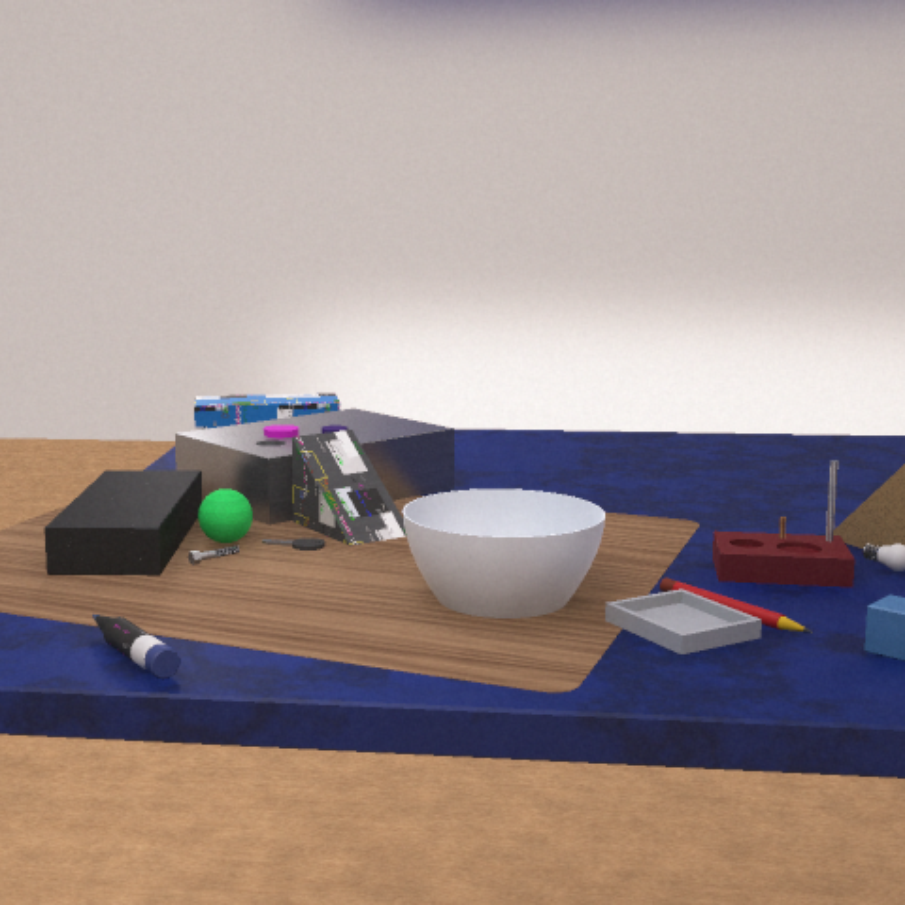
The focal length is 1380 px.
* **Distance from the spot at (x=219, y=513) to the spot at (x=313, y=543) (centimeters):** 8 cm
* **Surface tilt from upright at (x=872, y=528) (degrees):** 0°
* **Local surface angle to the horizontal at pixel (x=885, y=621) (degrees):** 89°
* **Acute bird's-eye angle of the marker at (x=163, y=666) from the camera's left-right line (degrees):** 53°
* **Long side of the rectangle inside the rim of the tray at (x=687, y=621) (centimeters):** 7 cm
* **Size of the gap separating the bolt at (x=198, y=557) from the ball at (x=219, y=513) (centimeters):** 2 cm
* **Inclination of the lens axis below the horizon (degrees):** 11°
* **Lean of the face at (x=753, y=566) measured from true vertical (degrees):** 0°
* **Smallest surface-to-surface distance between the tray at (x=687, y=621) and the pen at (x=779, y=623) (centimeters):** 1 cm
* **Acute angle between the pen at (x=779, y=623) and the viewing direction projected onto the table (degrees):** 38°
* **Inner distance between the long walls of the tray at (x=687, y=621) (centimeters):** 6 cm
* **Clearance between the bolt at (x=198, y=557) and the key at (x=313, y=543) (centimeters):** 3 cm
